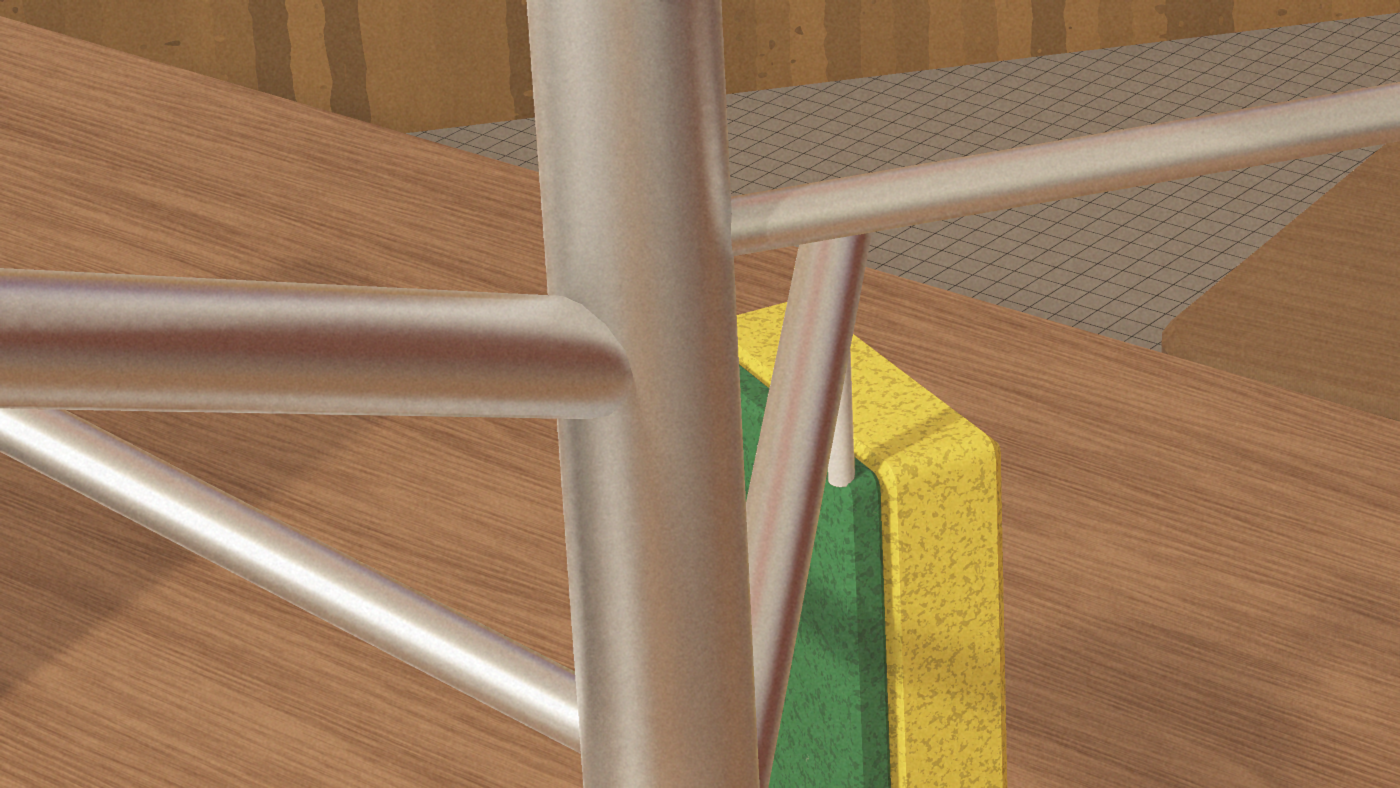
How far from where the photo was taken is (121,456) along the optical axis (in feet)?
1.48

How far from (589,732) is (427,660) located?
0.076 ft

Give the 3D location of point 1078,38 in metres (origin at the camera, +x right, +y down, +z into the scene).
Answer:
(0.318, -0.298, 3.345)

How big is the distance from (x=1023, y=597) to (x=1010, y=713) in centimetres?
5.0

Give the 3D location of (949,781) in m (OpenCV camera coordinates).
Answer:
(0.036, 0.056, 0.579)

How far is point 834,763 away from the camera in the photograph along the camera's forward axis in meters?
0.58

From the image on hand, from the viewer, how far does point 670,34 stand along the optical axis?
0.39 meters

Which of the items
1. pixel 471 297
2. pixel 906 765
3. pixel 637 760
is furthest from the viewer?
pixel 906 765

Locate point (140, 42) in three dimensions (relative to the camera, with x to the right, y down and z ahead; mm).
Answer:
(-447, -281, 3184)

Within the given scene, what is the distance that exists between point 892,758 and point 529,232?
21.19 inches

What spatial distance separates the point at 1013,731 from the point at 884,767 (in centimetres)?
28.6

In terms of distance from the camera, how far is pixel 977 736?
22.76 inches

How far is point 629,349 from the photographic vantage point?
39.9 cm

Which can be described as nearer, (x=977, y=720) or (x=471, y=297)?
(x=471, y=297)

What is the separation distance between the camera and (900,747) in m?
0.57

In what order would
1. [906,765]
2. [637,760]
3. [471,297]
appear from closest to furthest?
[471,297] → [637,760] → [906,765]

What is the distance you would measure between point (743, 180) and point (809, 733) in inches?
101.27

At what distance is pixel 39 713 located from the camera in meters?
0.88

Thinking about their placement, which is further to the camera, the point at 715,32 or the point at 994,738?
the point at 994,738

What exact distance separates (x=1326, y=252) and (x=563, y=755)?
110.2cm

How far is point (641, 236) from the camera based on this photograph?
393 millimetres

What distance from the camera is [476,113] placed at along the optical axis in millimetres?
3268
